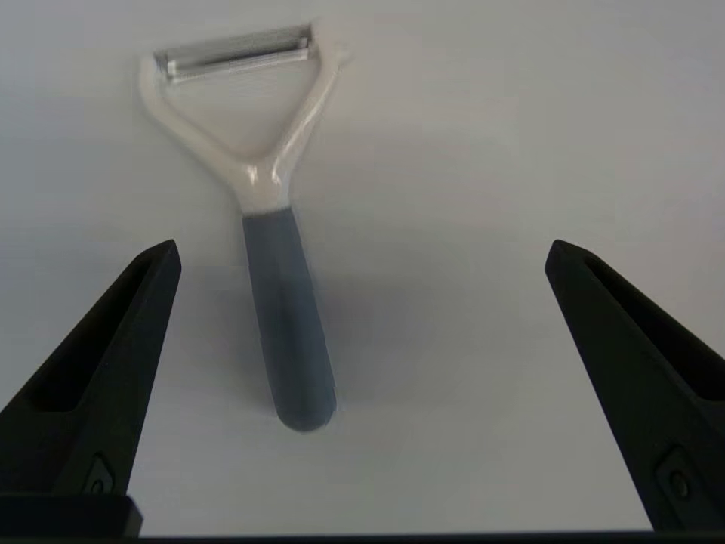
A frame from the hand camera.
Give me a length estimate for the grey handle located at (290, 326). (in centimetres) No need to be exact.
Answer: Around 8 cm
Do you know how wide the grey handle located at (290, 326) is (centimetres)? No need to be exact.
Answer: Around 2 cm
distance from camera to the peeler located at (256, 176) (centimetres)? No need to be exact.
Answer: Around 18 cm
